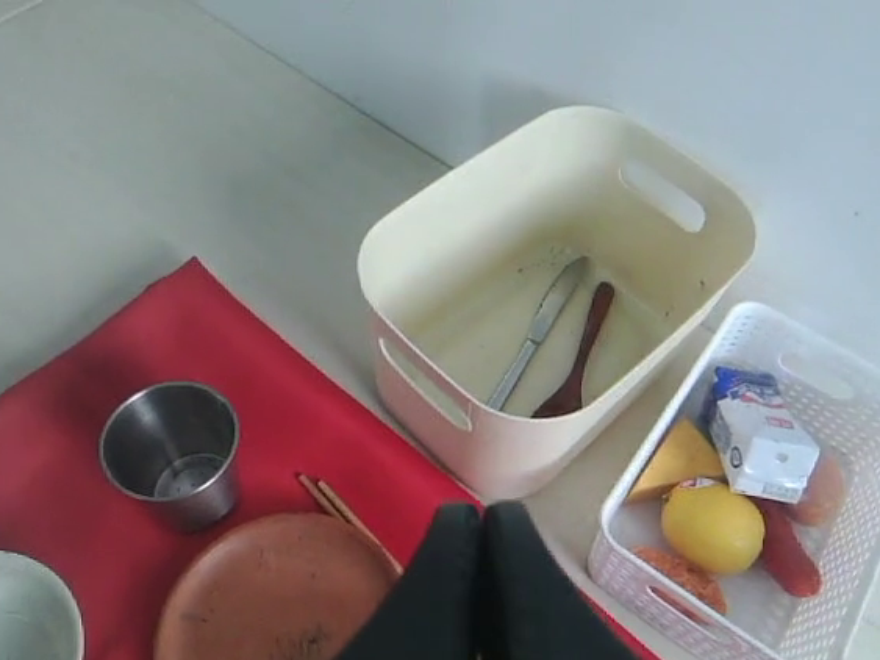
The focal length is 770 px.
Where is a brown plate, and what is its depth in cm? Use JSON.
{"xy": [277, 595], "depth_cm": 48.5}
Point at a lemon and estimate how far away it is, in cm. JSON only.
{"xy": [715, 524], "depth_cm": 49.0}
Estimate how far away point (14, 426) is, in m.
0.531
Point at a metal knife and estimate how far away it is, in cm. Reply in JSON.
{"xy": [565, 282], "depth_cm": 64.8}
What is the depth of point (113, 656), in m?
0.465
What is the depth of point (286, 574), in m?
0.492
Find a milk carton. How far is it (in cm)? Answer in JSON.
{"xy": [766, 449], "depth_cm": 48.5}
